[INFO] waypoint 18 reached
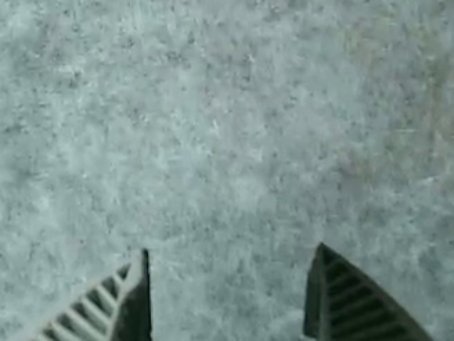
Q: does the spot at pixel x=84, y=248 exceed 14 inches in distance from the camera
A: No
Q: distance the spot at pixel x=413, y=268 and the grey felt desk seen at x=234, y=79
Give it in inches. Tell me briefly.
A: 2.9 inches
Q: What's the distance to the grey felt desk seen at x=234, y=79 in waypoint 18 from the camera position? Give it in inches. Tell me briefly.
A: Looks like 7.2 inches.
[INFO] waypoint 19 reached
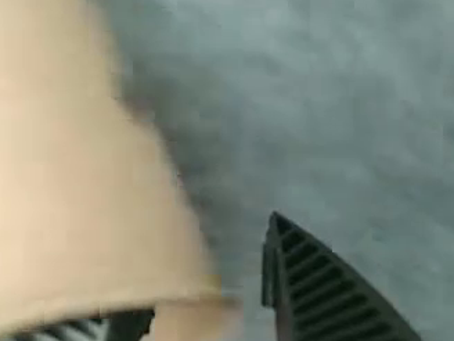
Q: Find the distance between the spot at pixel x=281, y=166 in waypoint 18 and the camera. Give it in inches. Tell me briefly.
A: Its depth is about 7.0 inches.
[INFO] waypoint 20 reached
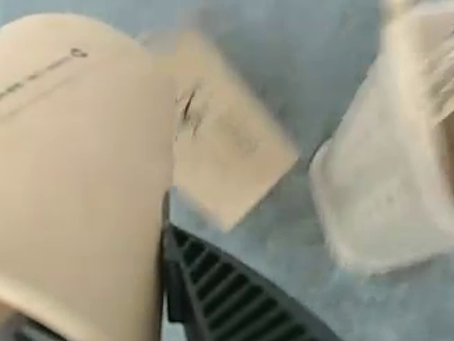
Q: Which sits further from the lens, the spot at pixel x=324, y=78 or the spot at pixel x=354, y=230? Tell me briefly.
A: I think the spot at pixel x=324, y=78.
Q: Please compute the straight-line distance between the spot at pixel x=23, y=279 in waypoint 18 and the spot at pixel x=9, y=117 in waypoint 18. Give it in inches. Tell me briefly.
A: It comes to 1.9 inches.
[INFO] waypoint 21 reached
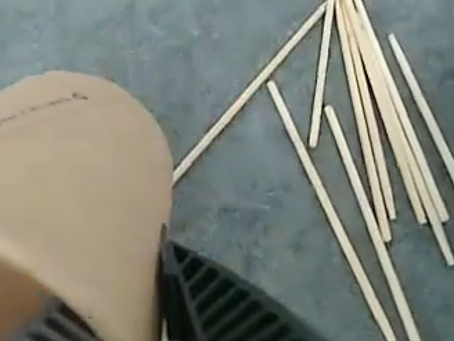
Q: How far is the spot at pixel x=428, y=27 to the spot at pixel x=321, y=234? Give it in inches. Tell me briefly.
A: ~7.1 inches
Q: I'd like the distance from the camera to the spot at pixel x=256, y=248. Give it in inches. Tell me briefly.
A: Close to 14.6 inches.
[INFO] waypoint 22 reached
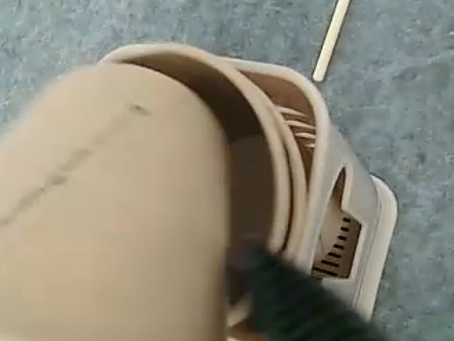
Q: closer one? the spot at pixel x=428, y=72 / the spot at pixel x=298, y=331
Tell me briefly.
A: The spot at pixel x=298, y=331 is in front.
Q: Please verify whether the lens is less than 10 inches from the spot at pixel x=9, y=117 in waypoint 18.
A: Yes
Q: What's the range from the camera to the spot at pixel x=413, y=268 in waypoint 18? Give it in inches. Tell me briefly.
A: It's about 6.7 inches away.
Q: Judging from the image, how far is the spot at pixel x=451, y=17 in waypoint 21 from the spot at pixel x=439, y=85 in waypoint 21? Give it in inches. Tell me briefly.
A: Best guess: 2.4 inches.
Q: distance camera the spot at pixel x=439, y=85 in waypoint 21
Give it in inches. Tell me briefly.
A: The spot at pixel x=439, y=85 in waypoint 21 sits about 16.8 inches away.
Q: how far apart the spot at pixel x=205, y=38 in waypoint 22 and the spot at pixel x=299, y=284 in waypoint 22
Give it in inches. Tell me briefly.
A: It's about 9.3 inches.
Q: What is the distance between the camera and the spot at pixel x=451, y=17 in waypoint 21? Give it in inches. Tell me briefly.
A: Looks like 17.8 inches.
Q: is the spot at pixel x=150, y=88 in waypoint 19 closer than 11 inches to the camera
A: Yes
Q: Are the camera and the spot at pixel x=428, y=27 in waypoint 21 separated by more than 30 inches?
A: No
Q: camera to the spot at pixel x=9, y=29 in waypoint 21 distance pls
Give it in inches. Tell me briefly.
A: That's 17.9 inches.
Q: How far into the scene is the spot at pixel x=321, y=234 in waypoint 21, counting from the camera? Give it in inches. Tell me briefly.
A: About 14.9 inches from the camera.
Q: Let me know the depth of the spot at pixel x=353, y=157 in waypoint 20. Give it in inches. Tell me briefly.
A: I'd estimate 10.4 inches.
